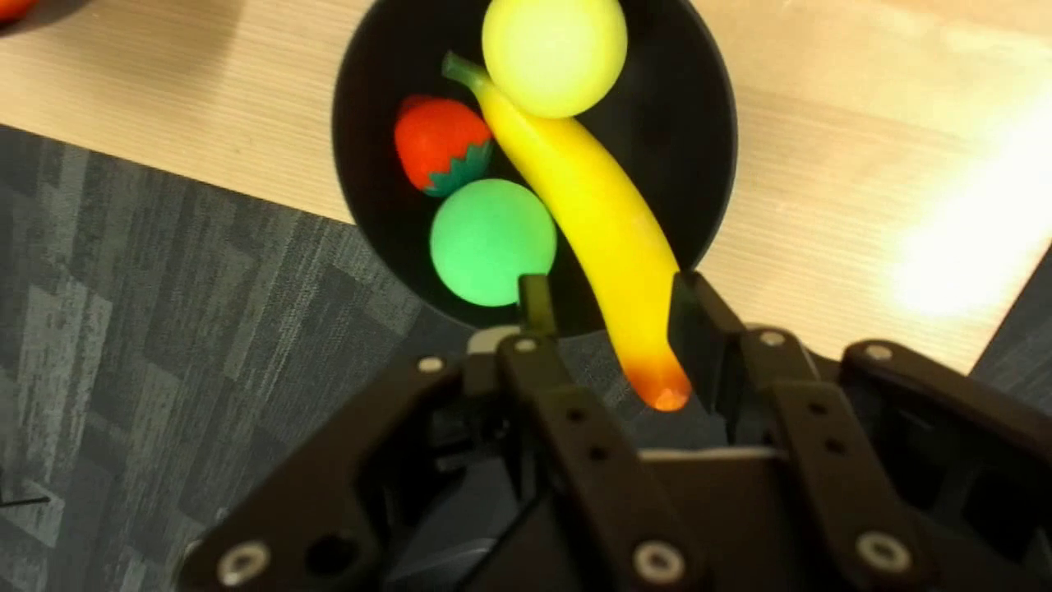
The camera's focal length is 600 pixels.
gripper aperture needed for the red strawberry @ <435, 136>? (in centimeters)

Just about 5 centimeters.

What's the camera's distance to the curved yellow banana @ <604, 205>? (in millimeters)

About 249 millimeters.

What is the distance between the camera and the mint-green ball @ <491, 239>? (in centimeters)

Close to 27 centimeters.

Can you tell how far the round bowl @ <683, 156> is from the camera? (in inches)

Roughly 11 inches.

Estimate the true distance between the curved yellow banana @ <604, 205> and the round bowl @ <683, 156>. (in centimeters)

They're about 6 centimeters apart.

